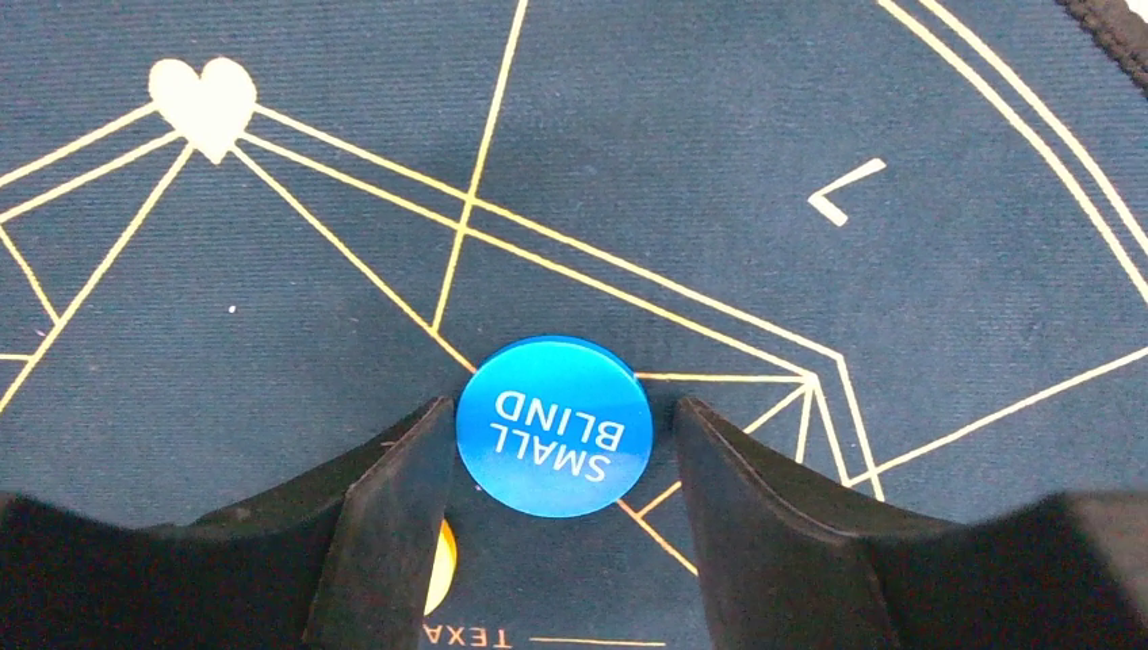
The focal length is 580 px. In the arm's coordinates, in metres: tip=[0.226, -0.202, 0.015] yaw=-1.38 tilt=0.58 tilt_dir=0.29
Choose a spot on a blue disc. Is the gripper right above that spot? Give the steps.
Blue disc: pixel (555, 420)
Where the gripper would land: (568, 404)
Gap right in the picture ≈ -0.003 m
Gap up in the picture ≈ 0.000 m
Picture right, in the arm's axes = (cos(yaw), sin(yaw)) = (cos(-1.38), sin(-1.38)) = (0.190, -0.982)
Picture up, in the arm's axes = (-sin(yaw), cos(yaw)) = (0.982, 0.190)
Move = gap right × picture right + gap up × picture up = -0.003 × (0.190, -0.982) + 0.000 × (0.982, 0.190) = (-0.001, 0.003) m
New position = tip + move = (0.226, -0.202) + (-0.001, 0.003) = (0.225, -0.199) m
Distance to move = √((-0.001)² + 0.003²) = 0.003 m
Lined up (within 0.02 m)? 0.003 < 0.02, so yes
